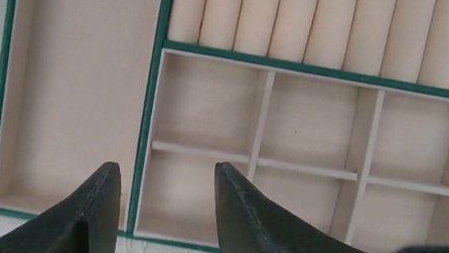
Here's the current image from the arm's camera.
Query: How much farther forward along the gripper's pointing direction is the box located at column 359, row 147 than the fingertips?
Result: 3.6 cm in the pointing direction.
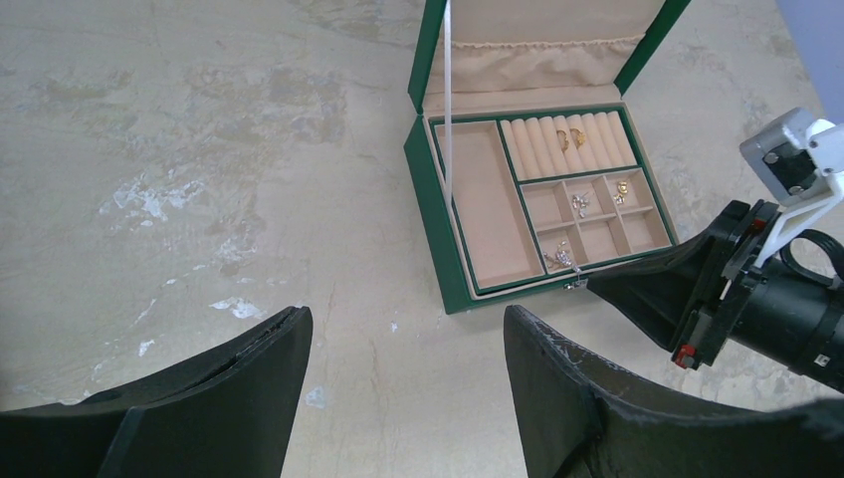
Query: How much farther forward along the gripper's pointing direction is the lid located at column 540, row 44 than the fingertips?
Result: 29.1 cm in the pointing direction.
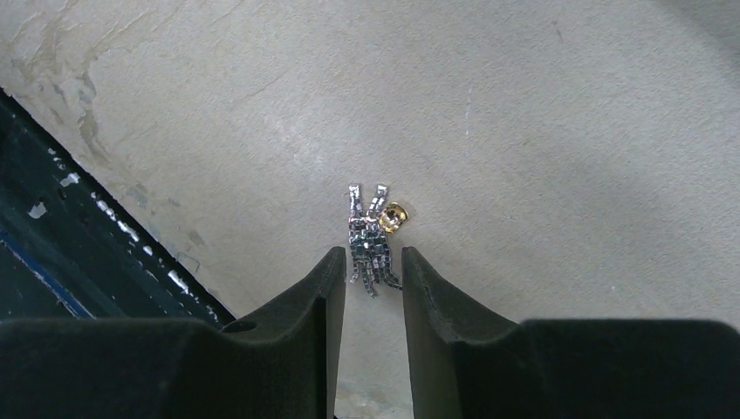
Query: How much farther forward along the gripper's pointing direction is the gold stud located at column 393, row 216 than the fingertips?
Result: 1.5 cm in the pointing direction.
